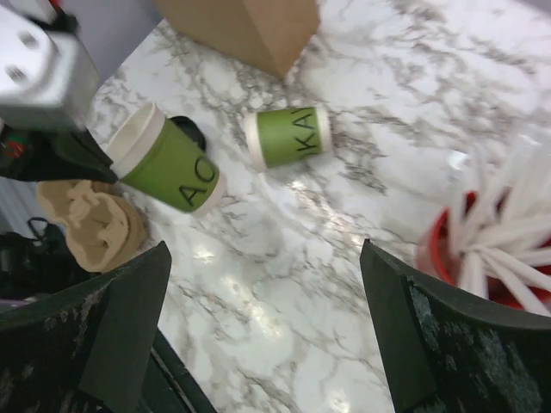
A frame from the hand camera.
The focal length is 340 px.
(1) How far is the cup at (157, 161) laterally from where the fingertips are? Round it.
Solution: left 4 in
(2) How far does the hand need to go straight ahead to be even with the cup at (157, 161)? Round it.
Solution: 6 in
